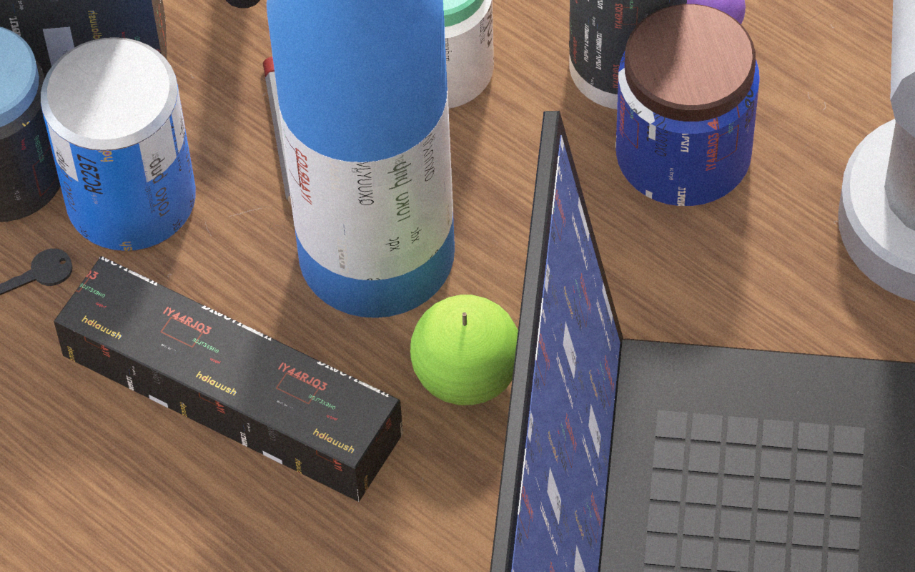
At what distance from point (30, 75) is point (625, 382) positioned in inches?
14.31

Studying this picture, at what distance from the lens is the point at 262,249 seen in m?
1.718

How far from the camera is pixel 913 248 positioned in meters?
1.667

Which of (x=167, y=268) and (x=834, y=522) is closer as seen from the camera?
(x=834, y=522)

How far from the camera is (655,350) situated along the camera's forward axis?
1663 millimetres

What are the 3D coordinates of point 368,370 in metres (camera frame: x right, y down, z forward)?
(-0.049, 0.047, 1.675)

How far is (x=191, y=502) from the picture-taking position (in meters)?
1.635

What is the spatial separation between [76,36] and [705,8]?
0.354 metres

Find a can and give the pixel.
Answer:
(119,143)

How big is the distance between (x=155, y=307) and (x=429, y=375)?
0.509ft

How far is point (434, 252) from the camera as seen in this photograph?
5.462 feet

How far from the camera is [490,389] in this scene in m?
1.631

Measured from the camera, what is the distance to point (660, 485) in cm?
161.9

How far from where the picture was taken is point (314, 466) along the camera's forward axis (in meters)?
1.625

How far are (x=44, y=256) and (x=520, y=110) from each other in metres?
0.286

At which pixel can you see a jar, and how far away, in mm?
(687,105), 1643 mm

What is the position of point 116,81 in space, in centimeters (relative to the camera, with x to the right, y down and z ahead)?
(-18.4, -11.0, 164.5)

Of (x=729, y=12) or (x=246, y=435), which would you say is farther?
(x=729, y=12)
